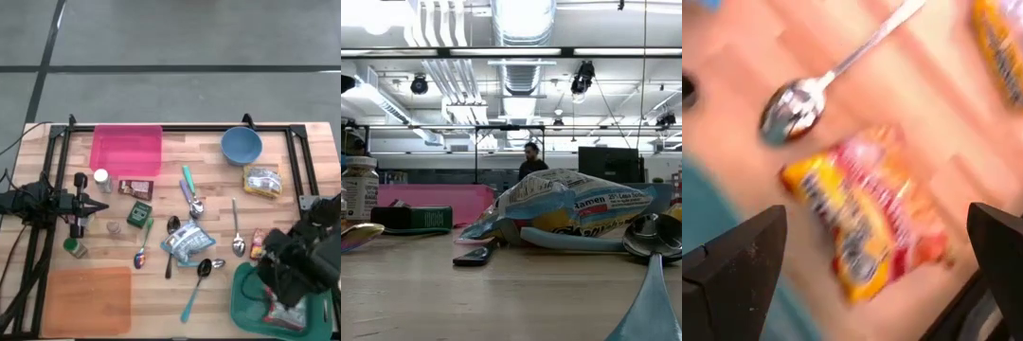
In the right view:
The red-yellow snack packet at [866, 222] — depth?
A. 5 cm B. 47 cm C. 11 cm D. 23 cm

D

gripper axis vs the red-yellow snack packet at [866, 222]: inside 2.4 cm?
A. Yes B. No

B

